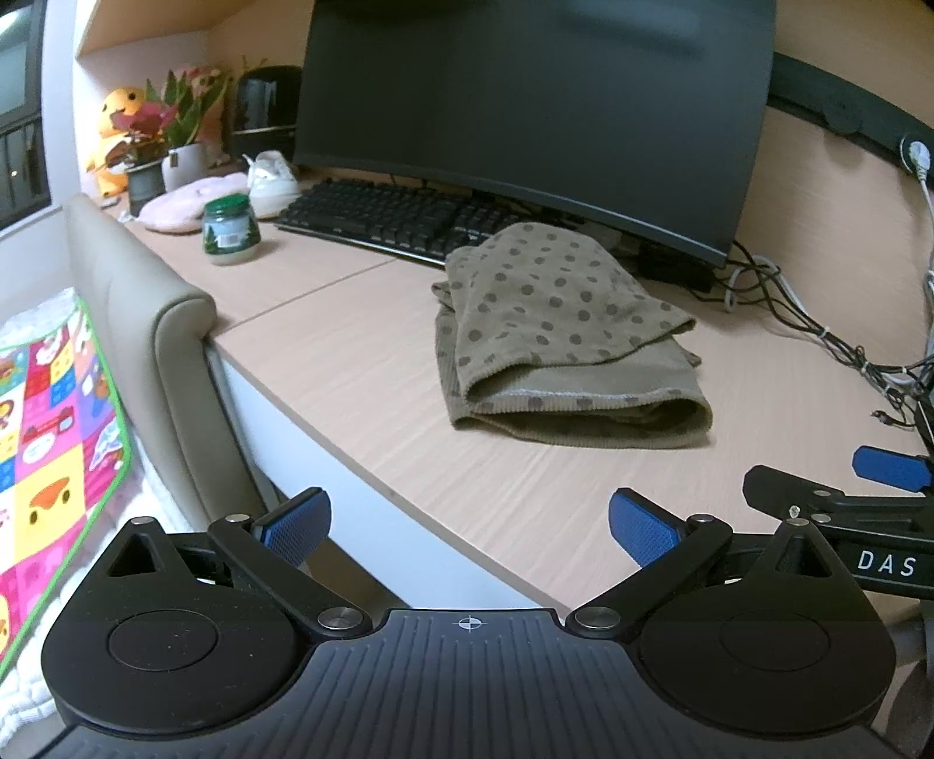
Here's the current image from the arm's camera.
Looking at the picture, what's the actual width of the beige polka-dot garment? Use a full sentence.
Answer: The span of the beige polka-dot garment from edge to edge is 19.1 centimeters.
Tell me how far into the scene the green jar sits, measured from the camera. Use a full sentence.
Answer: The green jar lies at roughly 46.2 centimeters from the camera.
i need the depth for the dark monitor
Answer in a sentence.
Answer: The camera's distance to the dark monitor comes out to 36.3 centimeters.
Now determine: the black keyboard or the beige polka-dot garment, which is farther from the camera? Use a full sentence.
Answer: Of the black keyboard and the beige polka-dot garment, the one with the larger depth is the black keyboard.
